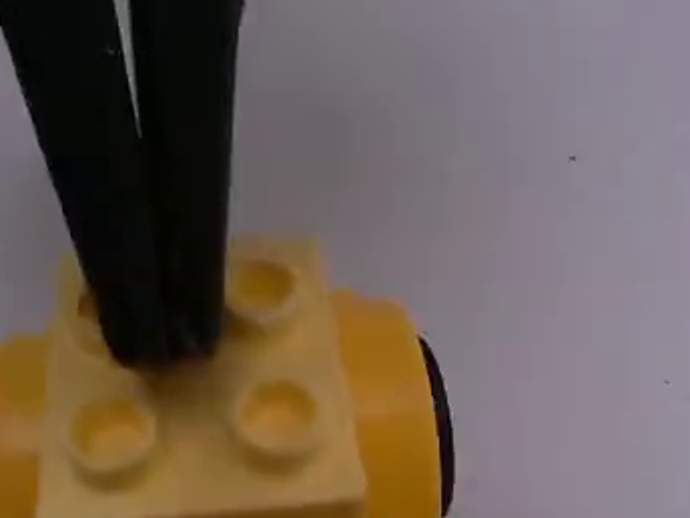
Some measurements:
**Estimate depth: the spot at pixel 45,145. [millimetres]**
The camera is 63 mm from the spot at pixel 45,145.

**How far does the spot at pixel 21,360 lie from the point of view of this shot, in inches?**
It's about 3.7 in away.

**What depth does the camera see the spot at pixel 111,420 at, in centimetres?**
7.8 cm from the camera.

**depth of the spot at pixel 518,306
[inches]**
The spot at pixel 518,306 sits about 5.8 in away.

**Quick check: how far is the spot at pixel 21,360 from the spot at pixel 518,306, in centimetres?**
They're about 8.9 cm apart.

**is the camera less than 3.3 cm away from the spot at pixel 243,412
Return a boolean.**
False

